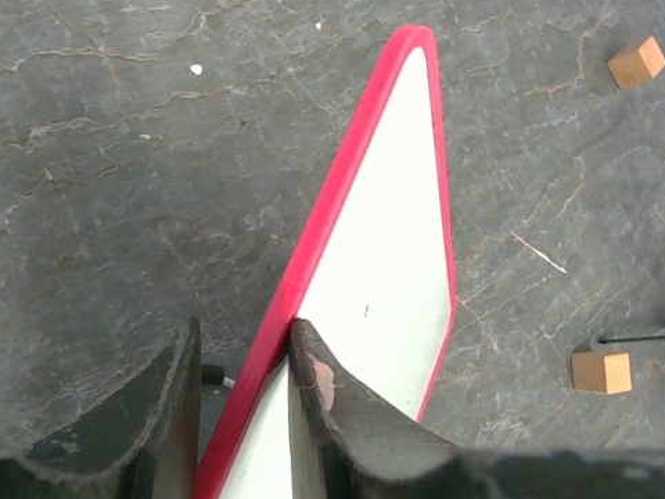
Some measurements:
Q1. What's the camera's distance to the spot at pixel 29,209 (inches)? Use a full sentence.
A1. From where the picture was taken, the spot at pixel 29,209 is about 12 in away.

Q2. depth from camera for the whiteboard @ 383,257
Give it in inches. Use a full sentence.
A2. From the viewpoint of this photo, the whiteboard @ 383,257 is 8 in away.

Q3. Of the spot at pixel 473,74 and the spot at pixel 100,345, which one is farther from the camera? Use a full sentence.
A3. In this photo, of the spot at pixel 100,345 and the spot at pixel 473,74, the more distant one is the spot at pixel 473,74.

